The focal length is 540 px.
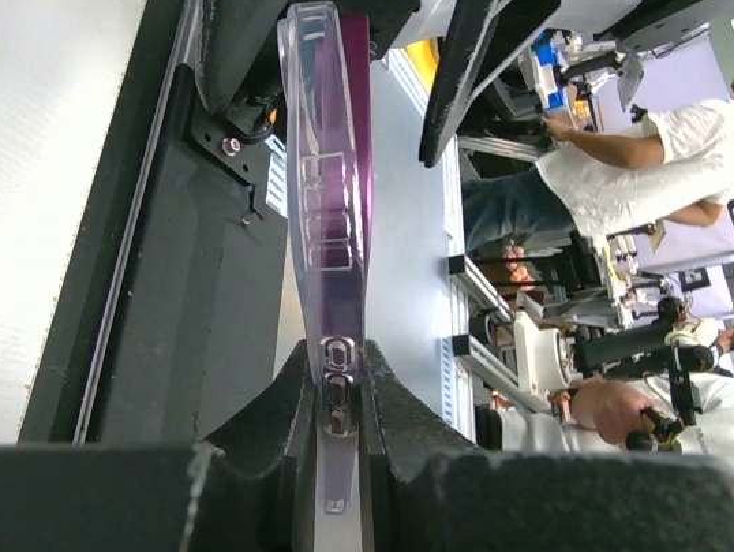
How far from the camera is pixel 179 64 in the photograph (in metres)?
0.375

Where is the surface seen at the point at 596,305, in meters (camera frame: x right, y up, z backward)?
(1.743, -0.224, -4.115)

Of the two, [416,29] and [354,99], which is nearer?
[354,99]

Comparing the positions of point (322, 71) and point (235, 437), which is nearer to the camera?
point (235, 437)

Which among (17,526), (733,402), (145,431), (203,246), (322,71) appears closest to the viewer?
(17,526)

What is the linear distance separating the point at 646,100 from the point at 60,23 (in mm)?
4254

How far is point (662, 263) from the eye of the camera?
4.121 meters

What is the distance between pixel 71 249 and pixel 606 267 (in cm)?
368.0

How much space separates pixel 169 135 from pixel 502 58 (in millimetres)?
251

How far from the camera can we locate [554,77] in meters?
2.388

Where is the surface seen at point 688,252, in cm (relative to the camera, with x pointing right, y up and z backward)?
(239.2, 17.7, -405.6)

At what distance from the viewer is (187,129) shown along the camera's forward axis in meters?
0.361

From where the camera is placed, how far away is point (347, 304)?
9.0 centimetres

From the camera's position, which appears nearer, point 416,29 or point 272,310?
point 416,29

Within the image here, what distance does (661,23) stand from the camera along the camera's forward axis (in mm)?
414

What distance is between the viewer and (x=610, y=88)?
128.71 inches

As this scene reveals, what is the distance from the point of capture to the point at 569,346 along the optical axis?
98.1 cm

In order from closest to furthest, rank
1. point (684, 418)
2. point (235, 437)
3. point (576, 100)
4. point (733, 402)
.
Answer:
point (235, 437), point (684, 418), point (733, 402), point (576, 100)

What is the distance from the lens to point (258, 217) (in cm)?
41.1

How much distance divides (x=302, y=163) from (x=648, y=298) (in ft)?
15.546

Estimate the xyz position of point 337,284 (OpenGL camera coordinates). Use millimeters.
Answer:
(-5, -1, -87)

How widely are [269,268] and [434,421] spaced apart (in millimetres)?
335

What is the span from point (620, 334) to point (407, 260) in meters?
0.489
